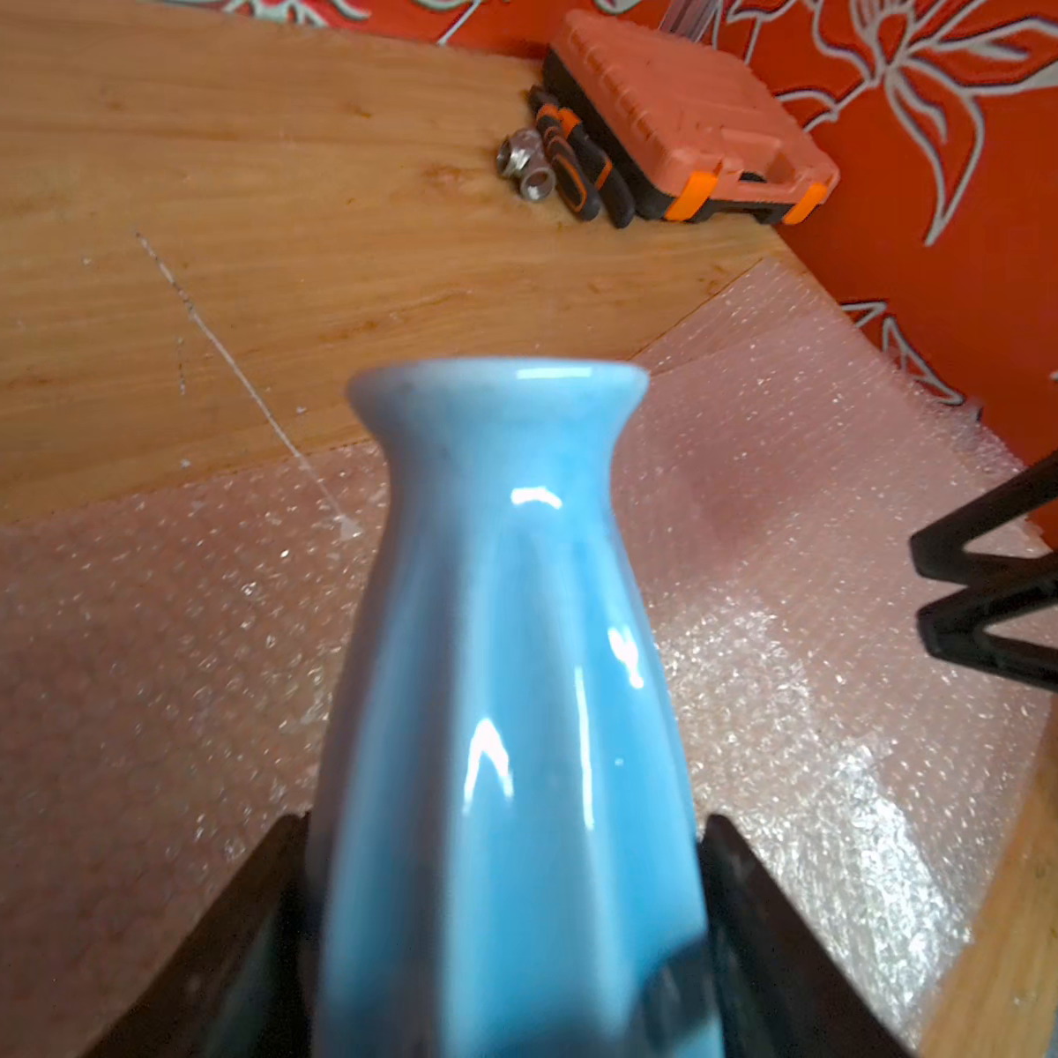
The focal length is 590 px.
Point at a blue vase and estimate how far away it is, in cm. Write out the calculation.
Pixel: (508, 640)
Edge pixels: (333, 708), (672, 708)
Apparent size = 672 − 333 = 339 px
Physical size ≈ 4.5 cm
Depth = focal length × physical size / apparent size = 590 × 4.5 / 339 = 7.8 cm
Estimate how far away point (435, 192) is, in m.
0.39
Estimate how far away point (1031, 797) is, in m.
0.34
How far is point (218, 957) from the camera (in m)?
0.07
